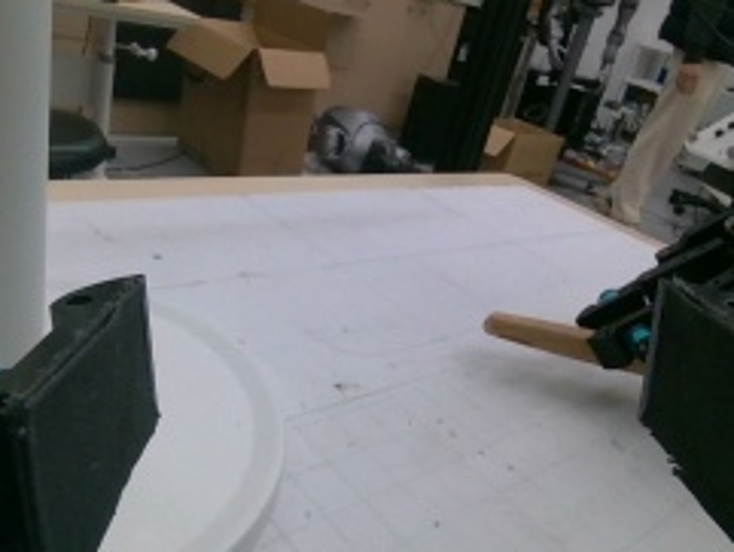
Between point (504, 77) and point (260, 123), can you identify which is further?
point (260, 123)

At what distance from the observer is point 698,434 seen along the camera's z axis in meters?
0.090

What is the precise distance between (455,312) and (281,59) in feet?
6.421

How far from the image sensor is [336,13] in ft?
9.309

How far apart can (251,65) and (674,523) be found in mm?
2170

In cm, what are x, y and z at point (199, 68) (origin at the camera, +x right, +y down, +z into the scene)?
(-63.7, -78.4, 248.1)

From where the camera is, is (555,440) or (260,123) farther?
(260,123)

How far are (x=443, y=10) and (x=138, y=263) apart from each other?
3.287 m

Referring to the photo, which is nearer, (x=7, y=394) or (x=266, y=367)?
(x=7, y=394)

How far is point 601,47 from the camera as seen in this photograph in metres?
3.859

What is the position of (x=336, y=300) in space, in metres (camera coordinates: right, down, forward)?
(-0.020, 0.015, 0.415)

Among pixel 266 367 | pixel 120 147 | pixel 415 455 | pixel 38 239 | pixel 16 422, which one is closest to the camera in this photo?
pixel 16 422

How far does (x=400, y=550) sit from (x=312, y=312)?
175mm

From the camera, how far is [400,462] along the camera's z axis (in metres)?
0.290

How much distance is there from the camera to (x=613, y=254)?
0.646 meters

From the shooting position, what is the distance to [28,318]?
8.68 inches

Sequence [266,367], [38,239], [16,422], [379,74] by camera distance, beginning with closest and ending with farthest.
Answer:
[16,422], [38,239], [266,367], [379,74]

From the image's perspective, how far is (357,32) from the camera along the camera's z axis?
3016 millimetres

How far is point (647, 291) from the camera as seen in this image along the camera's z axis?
37.8cm

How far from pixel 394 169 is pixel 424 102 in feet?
2.873

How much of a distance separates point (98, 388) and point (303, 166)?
2.564 metres

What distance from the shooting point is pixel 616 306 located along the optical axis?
382mm

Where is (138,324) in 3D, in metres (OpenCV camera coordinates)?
(-0.033, 0.007, 0.092)
